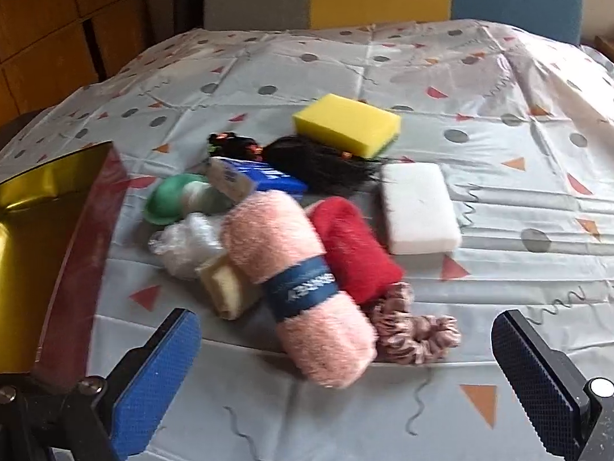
Operator: need width of the white sponge at 419,207
Use m.
Robot: 0.062 metres
Operator: Is the pink rolled towel nearer to the camera than the white sponge at 419,207, or the other way round?
Robot: The pink rolled towel
Operator: closest to cam between the patterned tablecloth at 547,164 and the red cloth?
Robot: The red cloth
Operator: From this vantage point, how far off is the pink scrunchie? Use m.
Robot: 0.209 metres
Operator: How much distance separates the camera from the crinkled plastic bag? Use m.
Robot: 0.234 metres
Operator: Find the distance between the yellow sponge at 348,123 and the camera. Use m.
Robot: 0.368 metres
